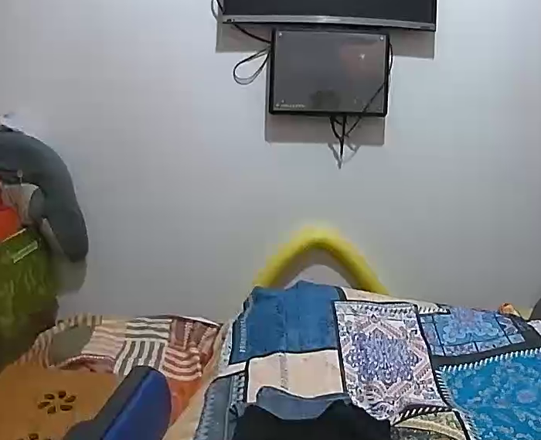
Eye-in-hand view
1. Find the depth of the spot at pixel (85, 257).
A) 1.73 m B) 0.94 m
A
2. If I'm looking through this camera, how far away is the spot at pixel (335, 147)?
A) 0.35 m B) 0.16 m C) 0.75 m D) 1.62 m
D
3. camera to the spot at pixel (110, 129) distance pls
A) 7.73 m B) 1.62 m C) 3.54 m
B
4. How far does the camera sit from the spot at pixel (90, 231)?
A) 0.89 m B) 0.24 m C) 0.46 m D) 1.70 m
D
5. Measure how far the spot at pixel (128, 117) and the spot at pixel (240, 213) are from each other.
A) 0.25 m B) 0.12 m C) 1.13 m D) 0.53 m
D
6. Is distance camera to the spot at pixel (128, 117) smaller than 3 m?
A) No B) Yes
B
7. What's the distance to the spot at pixel (240, 213) from the camera position?
A) 3.44 m B) 1.68 m
B
